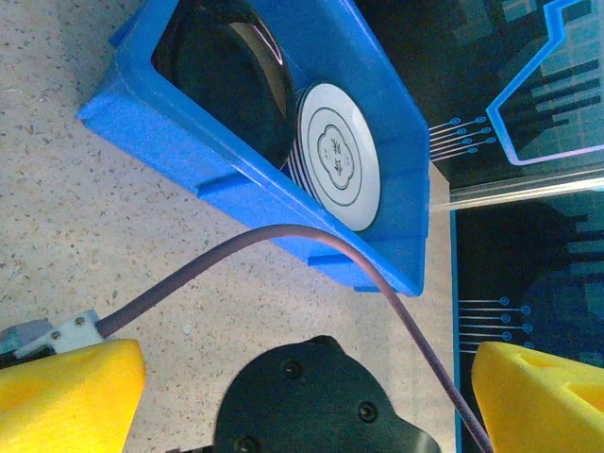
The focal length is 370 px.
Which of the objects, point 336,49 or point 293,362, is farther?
point 336,49

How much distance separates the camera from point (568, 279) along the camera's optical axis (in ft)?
2.394

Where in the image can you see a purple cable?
(283, 231)

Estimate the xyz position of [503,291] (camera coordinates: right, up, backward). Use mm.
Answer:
(439, -142, -795)

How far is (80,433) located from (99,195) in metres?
0.207

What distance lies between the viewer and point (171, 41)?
243mm

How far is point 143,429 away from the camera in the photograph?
0.811 ft

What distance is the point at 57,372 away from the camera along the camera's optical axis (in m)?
0.072

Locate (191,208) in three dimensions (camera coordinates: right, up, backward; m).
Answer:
(-0.091, 0.015, -0.301)

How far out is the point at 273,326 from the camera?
35.7 centimetres

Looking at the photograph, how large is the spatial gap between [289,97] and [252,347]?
232 millimetres

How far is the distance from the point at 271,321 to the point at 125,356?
27.6 centimetres

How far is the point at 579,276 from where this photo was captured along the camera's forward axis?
0.719m

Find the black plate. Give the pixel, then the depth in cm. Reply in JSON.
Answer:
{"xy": [226, 85], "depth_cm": 30.0}

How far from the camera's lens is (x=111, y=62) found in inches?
10.30

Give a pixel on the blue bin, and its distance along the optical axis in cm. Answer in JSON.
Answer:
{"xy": [189, 151], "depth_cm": 23.1}

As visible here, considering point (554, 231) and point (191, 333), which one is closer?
point (191, 333)

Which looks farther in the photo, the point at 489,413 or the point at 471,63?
the point at 471,63

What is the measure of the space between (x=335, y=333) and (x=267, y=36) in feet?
1.058

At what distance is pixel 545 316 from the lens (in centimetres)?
73.3
